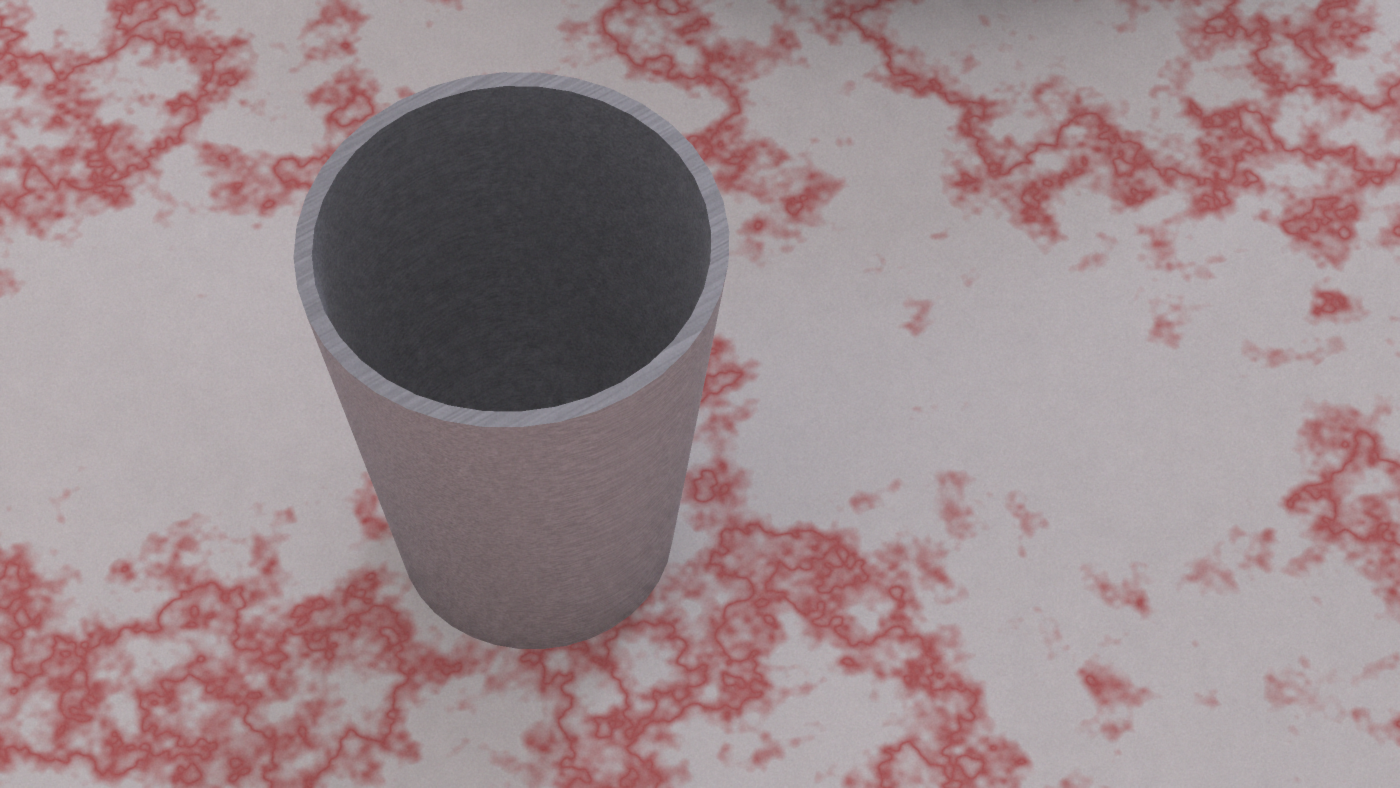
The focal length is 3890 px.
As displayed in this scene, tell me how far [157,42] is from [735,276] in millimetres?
130

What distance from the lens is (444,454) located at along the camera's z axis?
637 millimetres

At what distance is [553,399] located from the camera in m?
0.724

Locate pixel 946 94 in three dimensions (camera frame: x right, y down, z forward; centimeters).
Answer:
(4.9, -6.0, 77.5)

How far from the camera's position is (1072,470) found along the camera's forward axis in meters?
0.726

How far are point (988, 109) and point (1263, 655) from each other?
132 mm

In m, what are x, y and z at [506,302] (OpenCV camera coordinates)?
(-0.035, -0.017, 0.703)

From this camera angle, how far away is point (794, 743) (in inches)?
27.36

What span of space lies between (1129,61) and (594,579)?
172mm

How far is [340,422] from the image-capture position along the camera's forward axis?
2.406 ft

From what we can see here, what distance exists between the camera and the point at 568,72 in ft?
2.554

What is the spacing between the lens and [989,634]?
2.319 ft

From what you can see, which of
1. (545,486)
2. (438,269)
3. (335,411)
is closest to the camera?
(545,486)

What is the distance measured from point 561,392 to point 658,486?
58 mm

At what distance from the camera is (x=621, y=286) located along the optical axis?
69.2 cm

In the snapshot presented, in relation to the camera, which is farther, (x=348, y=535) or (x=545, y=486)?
(x=348, y=535)

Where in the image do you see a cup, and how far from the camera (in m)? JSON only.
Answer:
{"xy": [518, 309], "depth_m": 0.705}

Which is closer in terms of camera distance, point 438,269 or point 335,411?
point 438,269
